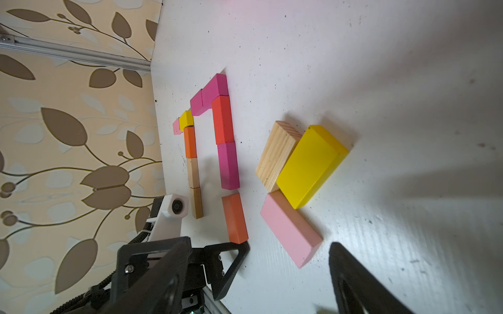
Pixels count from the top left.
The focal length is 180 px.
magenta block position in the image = (228, 165)
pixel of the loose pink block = (290, 229)
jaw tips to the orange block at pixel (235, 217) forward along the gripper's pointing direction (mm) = 107
